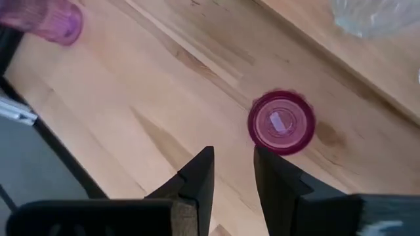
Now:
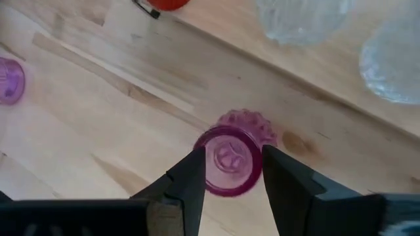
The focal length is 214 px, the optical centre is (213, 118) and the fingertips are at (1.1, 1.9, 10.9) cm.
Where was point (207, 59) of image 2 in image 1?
[261, 38]
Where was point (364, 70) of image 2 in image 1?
out of view
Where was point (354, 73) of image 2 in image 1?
[412, 76]
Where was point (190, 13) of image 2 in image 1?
out of view
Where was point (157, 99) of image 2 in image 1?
[203, 67]
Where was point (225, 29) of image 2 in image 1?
[292, 8]
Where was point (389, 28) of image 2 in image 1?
out of view
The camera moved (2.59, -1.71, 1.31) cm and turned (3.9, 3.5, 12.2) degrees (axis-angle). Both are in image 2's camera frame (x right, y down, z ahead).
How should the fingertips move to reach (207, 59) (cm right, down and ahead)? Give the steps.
Match in image 1: (261, 38)
Lens distortion: small
Without the rotation = (261, 38) rotated by (-3.9, -3.5, -12.2) degrees = (231, 48)
Shift in x = 231 − 207 = 24 px
Pixels from centre = 231 − 213 = 18 px
Depth = (focal length × move right − pixels from centre × move ahead) / shift = (214 × 2.59 − 18 × 1.31) / 24 = (554.26 − 23.58) / 24 = 530.68 / 24 = 22.1 cm
Right of the camera = (x − centre x) × depth / focal length = (207 − 213) × 22.1 / 214 = -0.6 cm
Down from the camera = (y − centre y) × depth / focal length = (59 − 118) × 22.1 / 214 = -6.1 cm
From the fingertips = (right, down, depth) − fingertips = (-0.6, -6.1, 22.1) − (1.1, 1.9, 10.9) = (-1.7, -8.0, 11.2) cm
Between the fingers? no
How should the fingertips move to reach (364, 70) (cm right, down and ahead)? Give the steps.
Match in image 1: out of view, so can't triangulate
Depth by eye ≈ 15.4 cm
Right of the camera = (x − centre x) × depth / focal length = (364 − 213) × 15.4 / 214 = 10.9 cm
Down from the camera = (y − centre y) × depth / focal length = (70 − 118) × 15.4 / 214 = -3.5 cm
From the fingertips = (right, down, depth) − fingertips = (10.9, -3.5, 15.4) − (1.1, 1.9, 10.9) = (9.8, -5.4, 4.5) cm
Between the fingers? no
